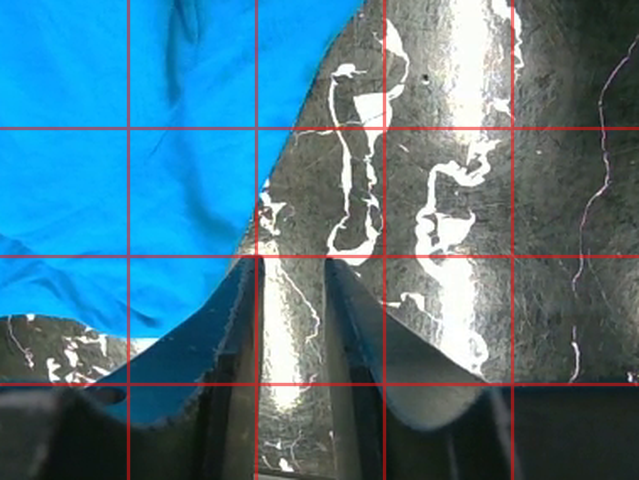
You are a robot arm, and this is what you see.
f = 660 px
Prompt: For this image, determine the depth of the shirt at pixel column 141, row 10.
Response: 18.1 cm

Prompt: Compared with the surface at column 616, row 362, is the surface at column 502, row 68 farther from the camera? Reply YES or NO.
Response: NO

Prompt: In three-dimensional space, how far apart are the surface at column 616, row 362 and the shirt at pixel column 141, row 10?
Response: 25.3 cm

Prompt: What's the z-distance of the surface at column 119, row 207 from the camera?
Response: 24.4 cm

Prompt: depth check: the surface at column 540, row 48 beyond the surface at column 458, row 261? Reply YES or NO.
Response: NO

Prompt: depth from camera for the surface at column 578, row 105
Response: 22.9 cm

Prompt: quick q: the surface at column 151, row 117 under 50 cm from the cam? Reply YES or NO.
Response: YES

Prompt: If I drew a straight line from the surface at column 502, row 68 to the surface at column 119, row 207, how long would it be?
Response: 14.6 cm

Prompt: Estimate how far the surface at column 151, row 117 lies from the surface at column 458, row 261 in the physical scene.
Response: 14.3 cm

